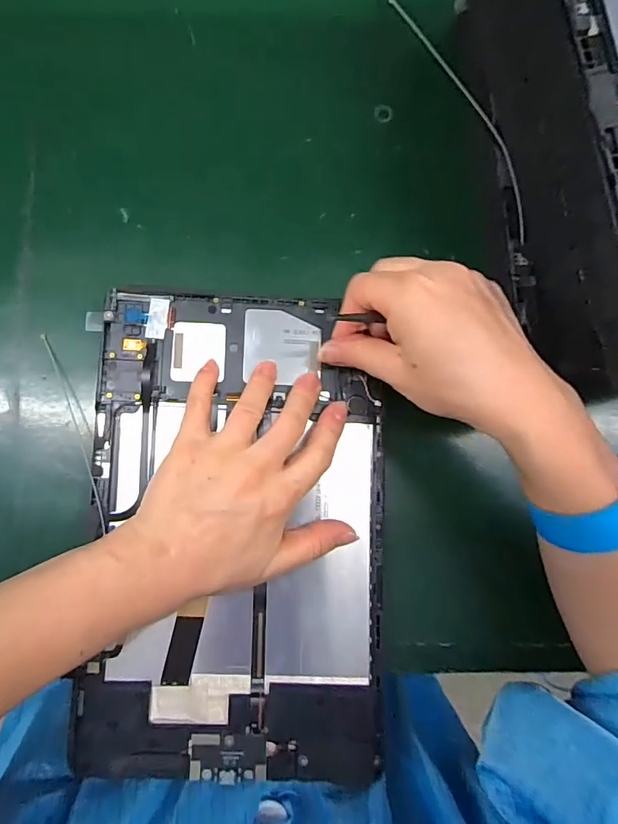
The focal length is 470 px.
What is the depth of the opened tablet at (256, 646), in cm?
23.8
